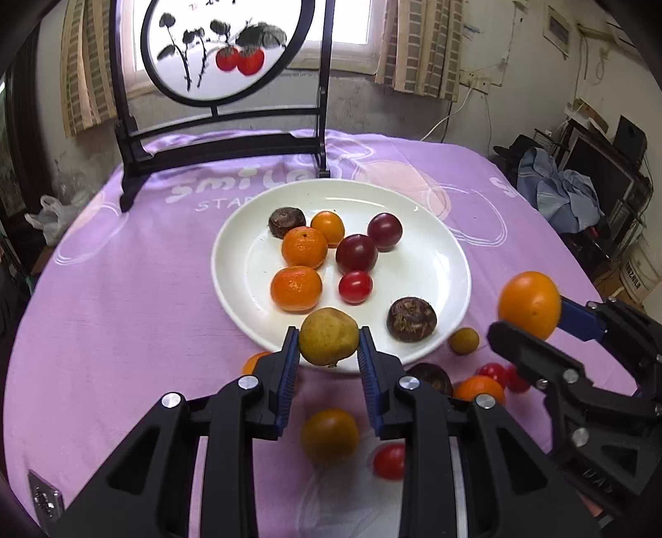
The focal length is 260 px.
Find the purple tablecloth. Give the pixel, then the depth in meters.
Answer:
[124, 298], 0.207 meters

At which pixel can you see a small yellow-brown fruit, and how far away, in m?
(328, 337), 0.106 m

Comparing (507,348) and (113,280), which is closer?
(507,348)

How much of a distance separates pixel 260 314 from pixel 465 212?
32.8cm

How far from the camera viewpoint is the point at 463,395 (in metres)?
0.152

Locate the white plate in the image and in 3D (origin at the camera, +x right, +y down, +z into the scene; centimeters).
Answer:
(435, 231), at (12.5, -4.4, 28.4)

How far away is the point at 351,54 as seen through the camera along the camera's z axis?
71.5cm

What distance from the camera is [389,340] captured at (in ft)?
0.666

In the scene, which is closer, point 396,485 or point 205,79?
point 396,485

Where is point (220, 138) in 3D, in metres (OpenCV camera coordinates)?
(-0.183, -0.218, 0.357)

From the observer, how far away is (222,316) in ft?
0.700

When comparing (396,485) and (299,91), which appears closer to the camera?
(396,485)

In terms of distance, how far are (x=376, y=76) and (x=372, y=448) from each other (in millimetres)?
992

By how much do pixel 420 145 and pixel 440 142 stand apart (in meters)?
0.641

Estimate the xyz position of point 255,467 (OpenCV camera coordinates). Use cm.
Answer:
(-5.3, 14.0, 13.4)

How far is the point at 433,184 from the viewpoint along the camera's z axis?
390mm

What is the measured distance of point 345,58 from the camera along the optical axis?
2.376ft

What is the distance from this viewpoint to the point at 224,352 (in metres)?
0.191

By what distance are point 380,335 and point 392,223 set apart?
0.386 ft

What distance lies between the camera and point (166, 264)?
24.3cm
